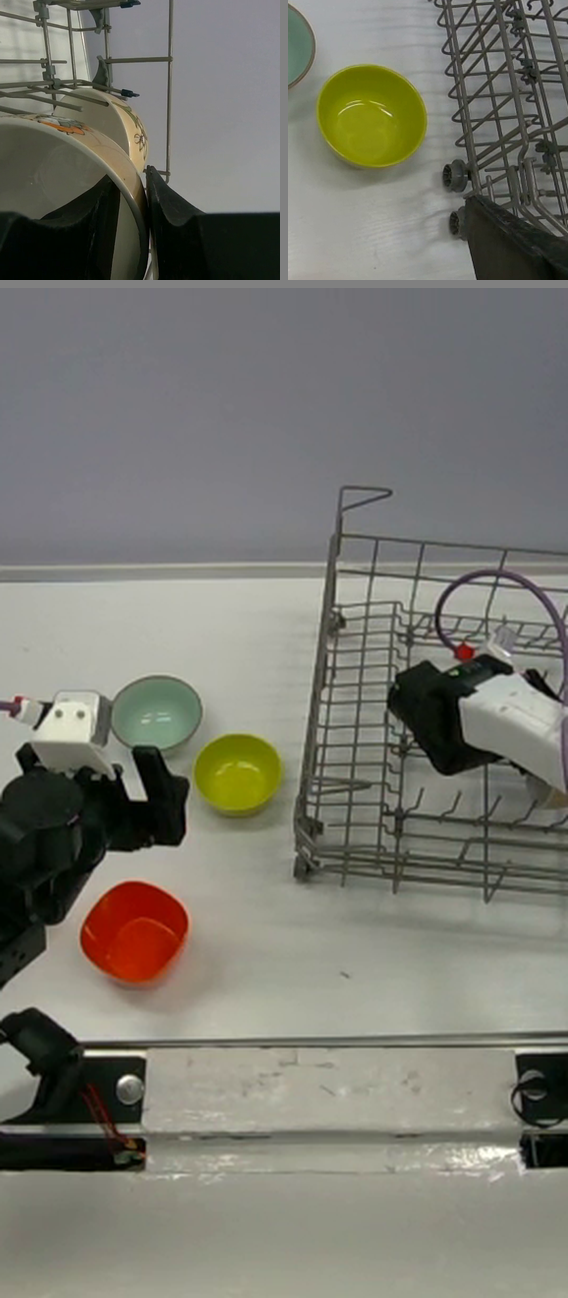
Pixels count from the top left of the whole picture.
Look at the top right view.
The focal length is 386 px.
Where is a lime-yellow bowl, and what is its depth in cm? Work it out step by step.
Pixel: (372, 116)
Endpoints: (367, 63), (375, 167)
Size in the image = √((375 − 367)² + (167 − 63)²) = 104 px
True size ≈ 10.9 cm
Distance = focal length × true size ÷ size in the image = 386 × 10.9 ÷ 104 = 40.5 cm
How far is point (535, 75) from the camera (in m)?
0.467
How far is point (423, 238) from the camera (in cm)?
40.3
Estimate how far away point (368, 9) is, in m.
0.490
